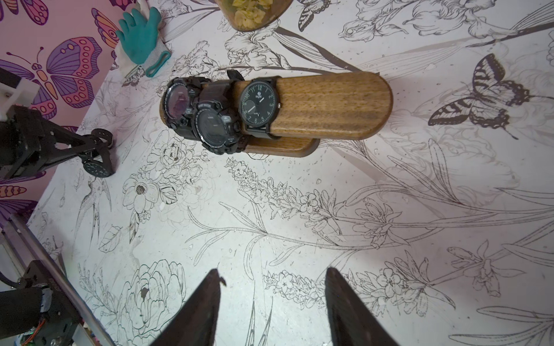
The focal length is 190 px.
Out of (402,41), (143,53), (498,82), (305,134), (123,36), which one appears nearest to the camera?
(305,134)

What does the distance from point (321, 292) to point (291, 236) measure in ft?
0.195

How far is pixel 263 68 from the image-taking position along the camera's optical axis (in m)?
0.314

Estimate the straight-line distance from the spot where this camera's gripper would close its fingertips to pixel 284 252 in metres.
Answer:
0.133

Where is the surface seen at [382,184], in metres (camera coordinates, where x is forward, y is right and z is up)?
(0.205, 0.116, -0.014)

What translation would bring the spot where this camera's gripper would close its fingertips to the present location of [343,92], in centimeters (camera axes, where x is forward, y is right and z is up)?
(6.2, 5.7, 10.9)

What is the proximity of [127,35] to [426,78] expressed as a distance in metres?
0.622

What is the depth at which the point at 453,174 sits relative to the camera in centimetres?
18.5

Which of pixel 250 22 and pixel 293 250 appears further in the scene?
pixel 250 22

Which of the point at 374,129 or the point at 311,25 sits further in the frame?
the point at 311,25

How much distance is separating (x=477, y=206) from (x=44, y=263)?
679 millimetres

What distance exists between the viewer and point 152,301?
26.9 centimetres

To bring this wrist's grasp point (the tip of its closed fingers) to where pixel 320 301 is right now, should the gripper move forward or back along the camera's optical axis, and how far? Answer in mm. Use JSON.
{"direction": "forward", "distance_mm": 101}

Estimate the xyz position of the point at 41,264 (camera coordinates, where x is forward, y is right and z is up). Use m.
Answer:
(0.380, -0.451, -0.173)

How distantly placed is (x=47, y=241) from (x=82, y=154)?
211 millimetres

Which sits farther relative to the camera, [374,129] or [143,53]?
[143,53]

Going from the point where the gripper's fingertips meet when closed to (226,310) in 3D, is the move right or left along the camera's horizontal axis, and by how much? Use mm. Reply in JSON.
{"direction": "left", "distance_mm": 54}

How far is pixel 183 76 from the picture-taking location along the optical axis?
1.275 ft

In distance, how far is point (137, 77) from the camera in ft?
1.487

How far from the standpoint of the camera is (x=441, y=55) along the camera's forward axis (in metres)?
0.219

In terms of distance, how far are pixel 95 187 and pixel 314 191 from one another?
44.1 cm

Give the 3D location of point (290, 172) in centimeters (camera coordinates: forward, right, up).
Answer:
(24.7, 2.4, -0.3)

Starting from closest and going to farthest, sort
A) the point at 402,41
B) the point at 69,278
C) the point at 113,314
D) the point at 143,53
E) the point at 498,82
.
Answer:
the point at 498,82 → the point at 402,41 → the point at 113,314 → the point at 69,278 → the point at 143,53

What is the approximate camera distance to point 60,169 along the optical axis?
0.466 metres

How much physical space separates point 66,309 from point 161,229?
7.92 inches

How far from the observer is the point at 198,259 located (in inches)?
10.27

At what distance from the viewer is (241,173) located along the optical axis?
10.78 inches
